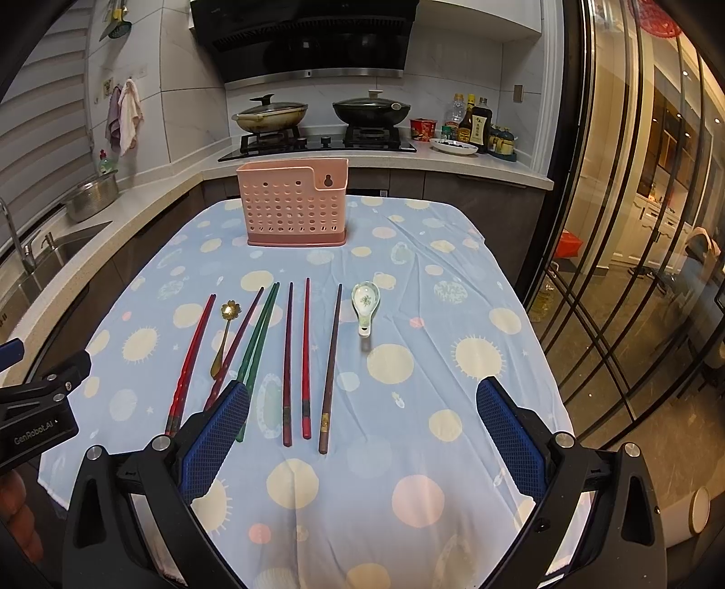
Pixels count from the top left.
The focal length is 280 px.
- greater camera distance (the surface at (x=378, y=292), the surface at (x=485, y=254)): The surface at (x=485, y=254).
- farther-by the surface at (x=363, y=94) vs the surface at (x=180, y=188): 16 inches.
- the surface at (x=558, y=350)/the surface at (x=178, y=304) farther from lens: The surface at (x=558, y=350).
